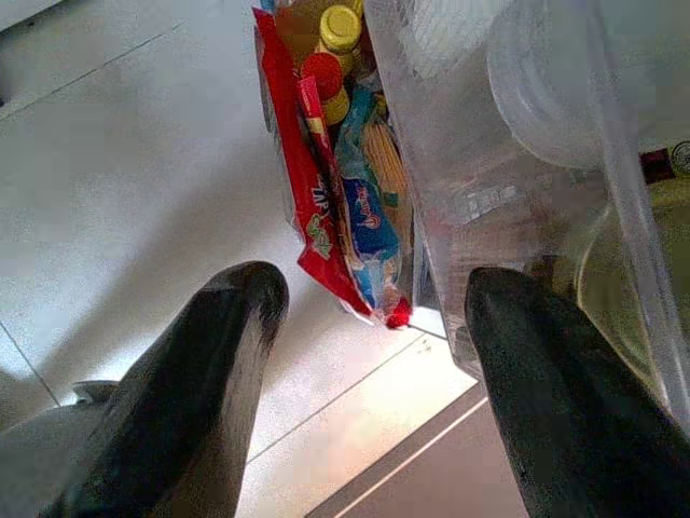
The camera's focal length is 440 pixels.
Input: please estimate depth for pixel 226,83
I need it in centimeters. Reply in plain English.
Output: Pixel 226,83 is at a depth of 66.2 centimeters.
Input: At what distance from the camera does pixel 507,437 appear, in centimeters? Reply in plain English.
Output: The z-distance from the camera to pixel 507,437 is 8.0 centimeters.
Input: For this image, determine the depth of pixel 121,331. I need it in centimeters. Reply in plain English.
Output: Seen from the camera, pixel 121,331 lies at a depth of 63.0 centimeters.
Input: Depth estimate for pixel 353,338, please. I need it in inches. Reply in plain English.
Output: The camera is separated from pixel 353,338 by 27.1 inches.
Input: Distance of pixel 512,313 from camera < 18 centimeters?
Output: Yes.
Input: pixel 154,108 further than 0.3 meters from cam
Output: Yes.
